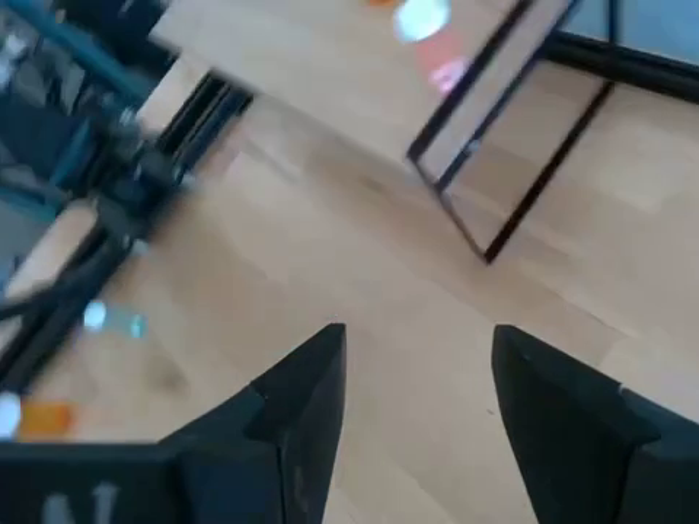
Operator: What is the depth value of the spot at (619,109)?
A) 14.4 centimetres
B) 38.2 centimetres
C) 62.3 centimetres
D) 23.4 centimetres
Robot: B)
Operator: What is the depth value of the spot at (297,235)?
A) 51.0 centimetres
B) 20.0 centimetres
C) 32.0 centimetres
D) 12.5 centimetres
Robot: A)
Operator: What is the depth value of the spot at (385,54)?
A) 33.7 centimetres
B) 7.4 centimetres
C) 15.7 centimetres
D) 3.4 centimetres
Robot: A)
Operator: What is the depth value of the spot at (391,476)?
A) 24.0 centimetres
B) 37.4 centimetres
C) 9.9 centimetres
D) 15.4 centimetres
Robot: B)
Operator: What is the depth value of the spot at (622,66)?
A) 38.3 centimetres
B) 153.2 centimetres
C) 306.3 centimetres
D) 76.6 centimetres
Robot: A)
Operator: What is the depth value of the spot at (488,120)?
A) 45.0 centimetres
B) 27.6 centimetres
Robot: B)
